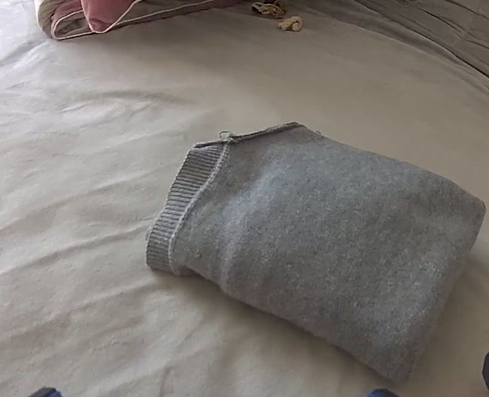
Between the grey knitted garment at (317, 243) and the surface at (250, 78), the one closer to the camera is the grey knitted garment at (317, 243).
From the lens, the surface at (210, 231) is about 263 millimeters away.
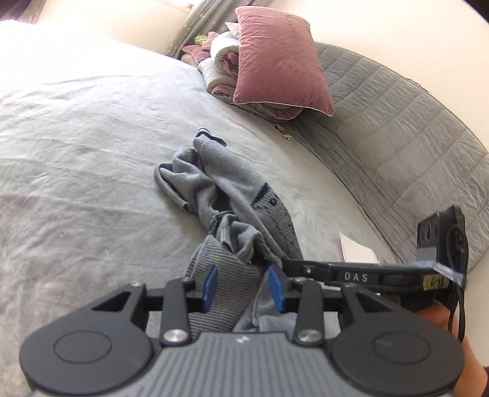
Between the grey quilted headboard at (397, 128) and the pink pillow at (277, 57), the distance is 573 millimeters.
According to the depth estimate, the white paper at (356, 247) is 507 millimeters from the camera.
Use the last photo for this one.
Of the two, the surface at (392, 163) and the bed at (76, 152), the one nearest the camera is the bed at (76, 152).
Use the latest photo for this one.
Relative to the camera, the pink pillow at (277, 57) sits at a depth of 724 millimeters.
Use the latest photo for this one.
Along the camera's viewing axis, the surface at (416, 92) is 703 millimeters out.
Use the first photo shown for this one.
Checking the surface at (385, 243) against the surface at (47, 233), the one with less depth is the surface at (385, 243).
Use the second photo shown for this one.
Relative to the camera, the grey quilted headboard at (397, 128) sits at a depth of 755 millimeters.
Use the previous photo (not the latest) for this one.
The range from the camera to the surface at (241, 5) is 682 millimeters.
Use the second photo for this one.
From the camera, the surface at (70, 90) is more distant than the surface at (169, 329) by 259 millimeters.
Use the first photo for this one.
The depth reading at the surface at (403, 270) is 237 millimeters.
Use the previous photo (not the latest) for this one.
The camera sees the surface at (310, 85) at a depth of 456 millimeters.
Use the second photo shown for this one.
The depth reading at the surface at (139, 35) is 1511 millimeters.
